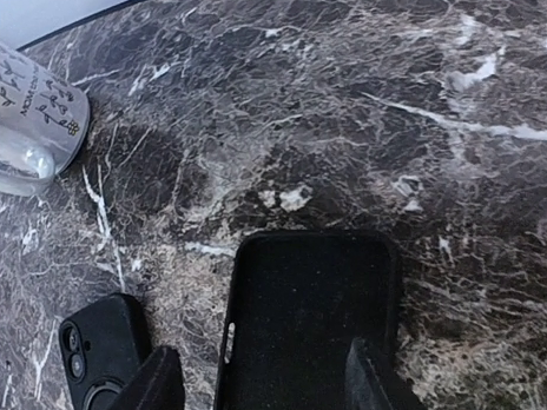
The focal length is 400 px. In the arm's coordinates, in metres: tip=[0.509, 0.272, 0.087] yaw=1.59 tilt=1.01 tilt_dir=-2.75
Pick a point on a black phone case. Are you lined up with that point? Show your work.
Black phone case: pixel (310, 291)
Going straight down, the gripper lands at: (348, 356)
Error right in the picture ~ -0.015 m
Error up in the picture ~ 0.028 m
Picture right, in the arm's axes = (cos(yaw), sin(yaw)) = (cos(1.59), sin(1.59)) = (-0.019, 1.000)
Picture up, in the arm's axes = (-sin(yaw), cos(yaw)) = (-1.000, -0.019)
Move = error right * picture right + error up * picture up = -0.015 * (-0.019, 1.000) + 0.028 * (-1.000, -0.019) = (-0.028, -0.016) m
Target = tip + move = (0.509, 0.272) + (-0.028, -0.016) = (0.481, 0.256) m
Length of the move = sqrt((-0.028)**2 + (-0.016)**2) = 0.032 m
Lined up (within 0.02 m)? 0.032 >= 0.02, so no
